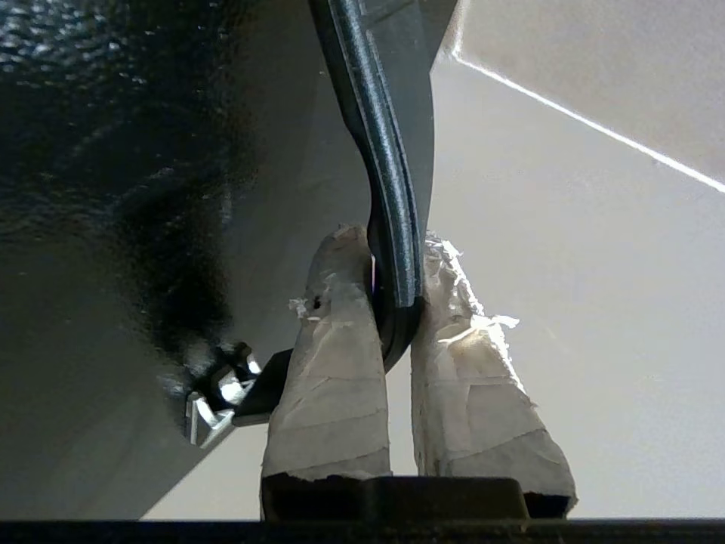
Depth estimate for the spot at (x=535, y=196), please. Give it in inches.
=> About 17.6 inches from the camera.
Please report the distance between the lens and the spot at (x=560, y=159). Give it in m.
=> Depth: 0.455 metres.
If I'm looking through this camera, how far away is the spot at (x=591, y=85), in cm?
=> That's 41.1 centimetres.
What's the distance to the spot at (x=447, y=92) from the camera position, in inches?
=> The depth is 19.8 inches.
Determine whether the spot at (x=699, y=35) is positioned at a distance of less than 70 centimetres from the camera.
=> yes
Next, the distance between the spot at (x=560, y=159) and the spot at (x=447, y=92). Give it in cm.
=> Looks like 13.4 centimetres.
